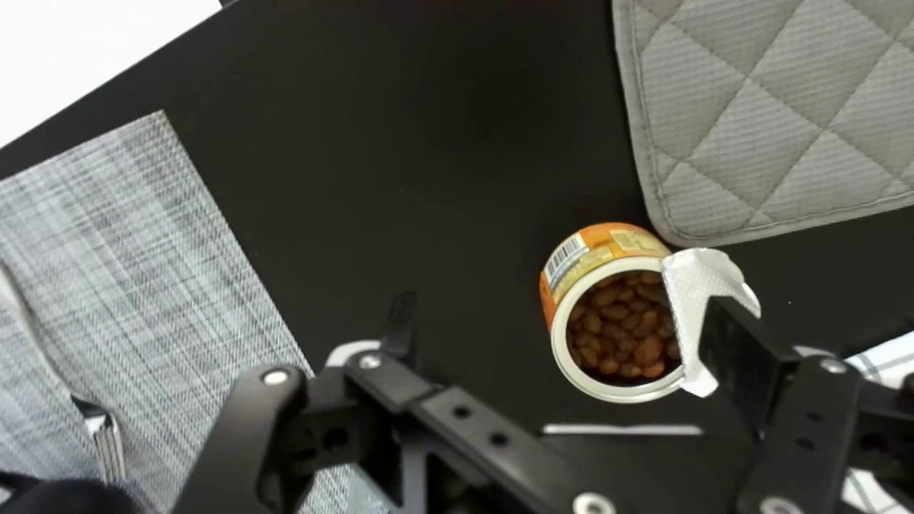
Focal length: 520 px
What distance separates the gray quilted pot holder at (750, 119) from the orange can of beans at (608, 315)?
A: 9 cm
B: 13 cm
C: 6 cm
B: 13 cm

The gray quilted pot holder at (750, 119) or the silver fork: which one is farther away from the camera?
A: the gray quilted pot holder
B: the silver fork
B: the silver fork

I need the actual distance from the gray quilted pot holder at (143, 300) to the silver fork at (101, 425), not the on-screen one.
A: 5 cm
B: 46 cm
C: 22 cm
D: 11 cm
D: 11 cm

